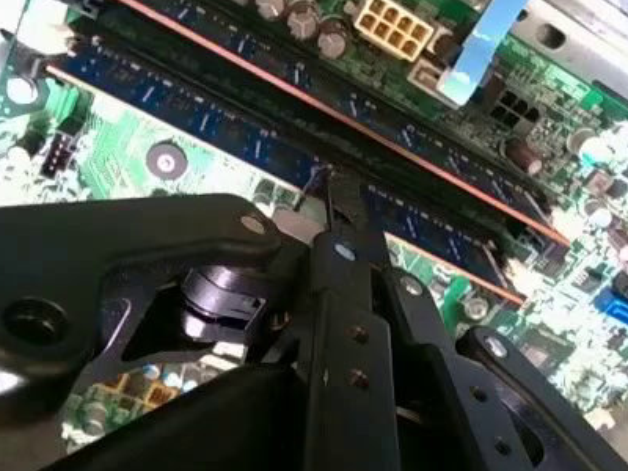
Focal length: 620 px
Prompt: Of the spot at pixel [288, 143] and the spot at pixel [305, 311], which one is farther from the camera?
A. the spot at pixel [288, 143]
B. the spot at pixel [305, 311]
Response: A

Prompt: How far away does the spot at pixel [101, 445] sit from the point where this was shot?
A. 2.5 in
B. 1.3 in
Response: A

Prompt: Distance of the spot at pixel [21, 432] from the lens?
A. 2.6 in
B. 0.6 in
C. 1.2 in
Response: A

Prompt: Between the spot at pixel [305, 311] and the spot at pixel [21, 432], how far is it?
A. 1.8 in
B. 4.5 in
C. 2.8 in
Response: A

Prompt: Along the viewing direction, how far away is the spot at pixel [380, 197]?
A. 13.1 in
B. 48.7 in
C. 6.8 in
D. 25.3 in
Response: C

Prompt: Which is the closer of the two, the spot at pixel [533, 314] or the spot at pixel [251, 416]?
A. the spot at pixel [251, 416]
B. the spot at pixel [533, 314]
Response: A

Prompt: dist the spot at pixel [251, 416] to the spot at pixel [288, 143]?
A. 10.4 in
B. 6.5 in
C. 16.7 in
D. 4.1 in
Response: D

